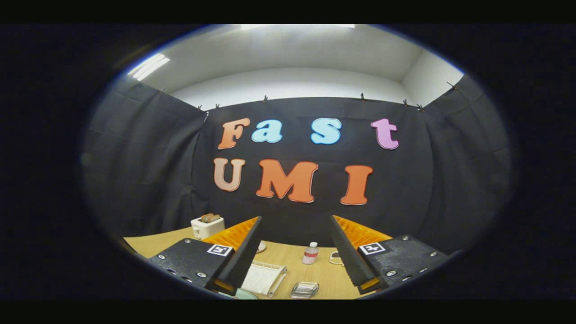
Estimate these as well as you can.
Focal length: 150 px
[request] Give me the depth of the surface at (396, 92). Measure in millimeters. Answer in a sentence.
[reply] The z-distance from the camera to the surface at (396, 92) is 1243 millimeters.
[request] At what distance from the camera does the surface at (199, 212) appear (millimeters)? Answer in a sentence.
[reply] The camera sees the surface at (199, 212) at a depth of 969 millimeters.
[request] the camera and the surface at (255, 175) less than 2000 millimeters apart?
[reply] Yes.
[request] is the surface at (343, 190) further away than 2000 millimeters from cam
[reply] No.
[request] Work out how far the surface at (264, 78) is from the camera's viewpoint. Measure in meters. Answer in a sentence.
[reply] The depth of the surface at (264, 78) is 1.447 meters.
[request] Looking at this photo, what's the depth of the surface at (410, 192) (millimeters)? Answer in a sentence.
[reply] The distance between the lens and the surface at (410, 192) is 711 millimeters.
